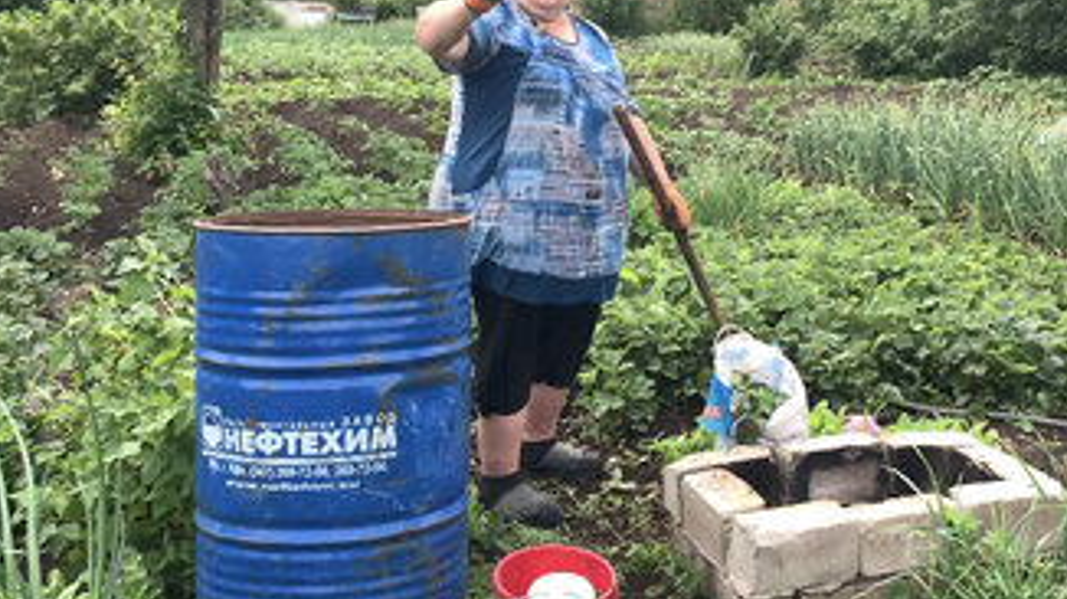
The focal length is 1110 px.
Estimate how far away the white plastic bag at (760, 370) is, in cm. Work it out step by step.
Opposite edges: (729, 330), (729, 446)
Actual size ≈ 28.9 cm
Size in pixels = 446 − 330 = 116 px
Depth = focal length × actual size ÷ size in pixels = 1110 × 28.9 ÷ 116 = 276.5 cm
